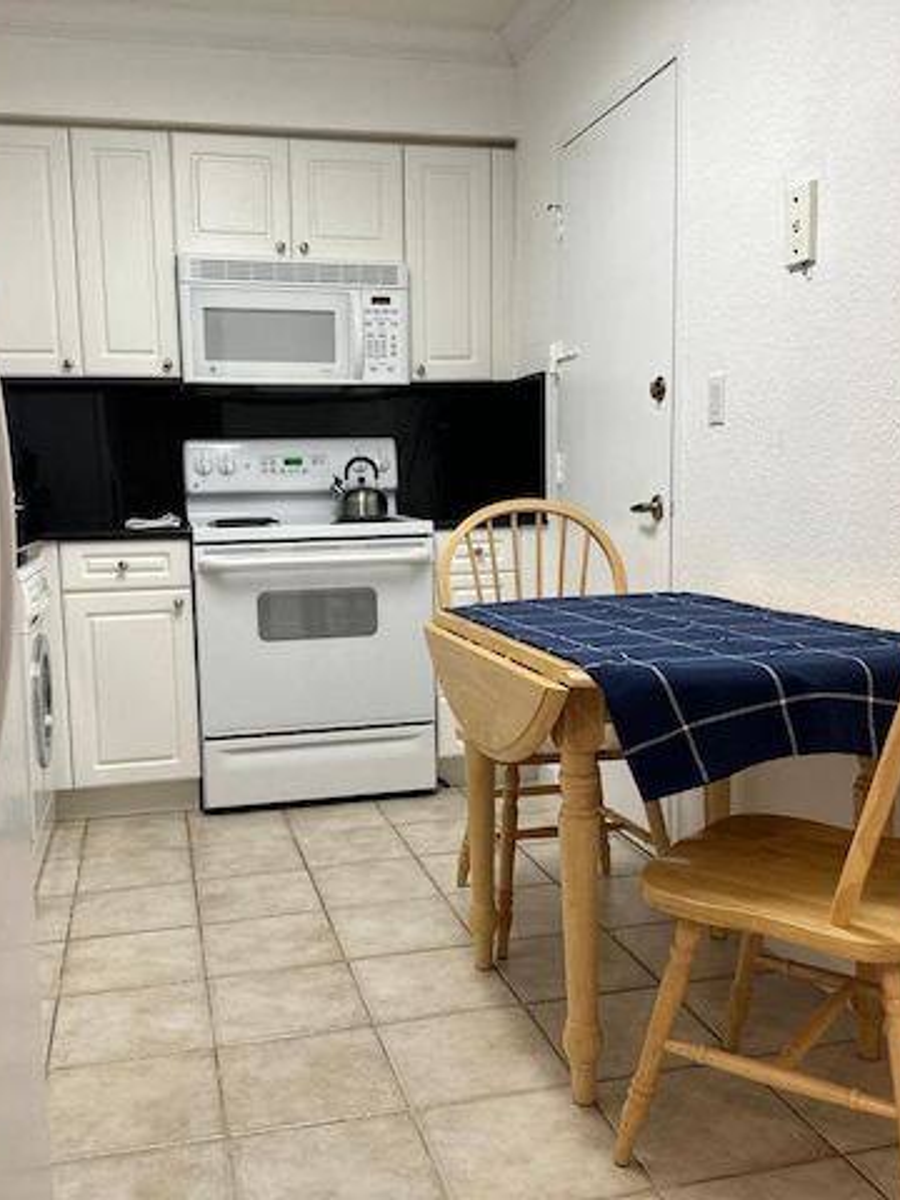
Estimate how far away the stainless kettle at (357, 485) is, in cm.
406.6
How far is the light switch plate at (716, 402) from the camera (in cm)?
261.5
